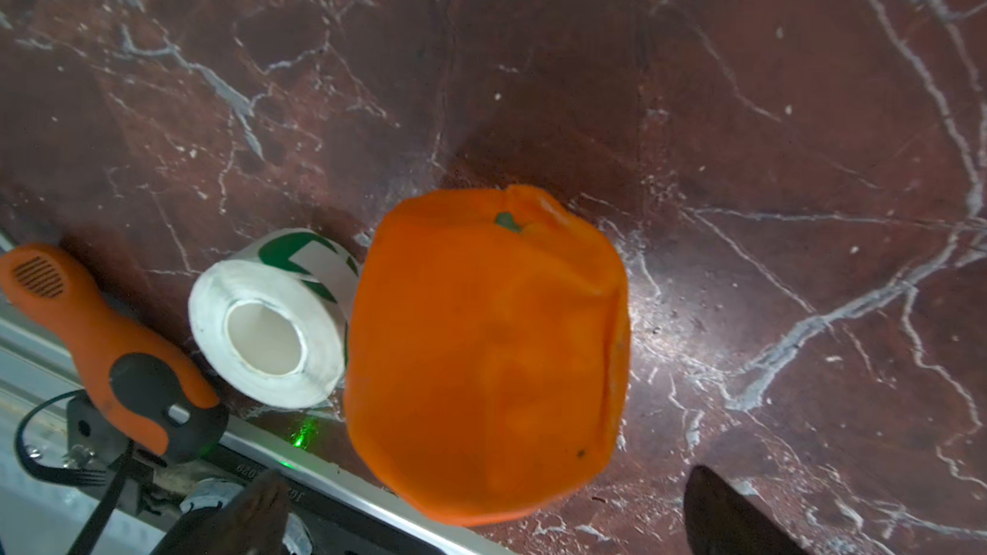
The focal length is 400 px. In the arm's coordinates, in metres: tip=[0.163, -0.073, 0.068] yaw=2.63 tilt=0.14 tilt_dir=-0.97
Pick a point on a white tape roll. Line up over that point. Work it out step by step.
White tape roll: at (266, 321)
Spot straight below the gripper: (503, 336)
Error right in the image ≈ -0.075 m
Error up in the image ≈ 0.015 m
Image right, in the arm's axes = (cos(yaw), sin(yaw)) = (cos(2.63), sin(2.63)) = (-0.872, 0.490)
Image up, in the arm's axes = (-sin(yaw), cos(yaw)) = (-0.490, -0.872)
Move = error right · image right + error up · image up = -0.075 · (-0.872, 0.490) + 0.015 · (-0.490, -0.872) = (0.058, -0.050) m
Target = tip + move = (0.163, -0.073) + (0.058, -0.050) = (0.221, -0.123) m
Distance to move = √(0.058² + (-0.050)²) = 0.077 m
Lined up already (within 0.02 m)? 0.077 ≥ 0.02, so no
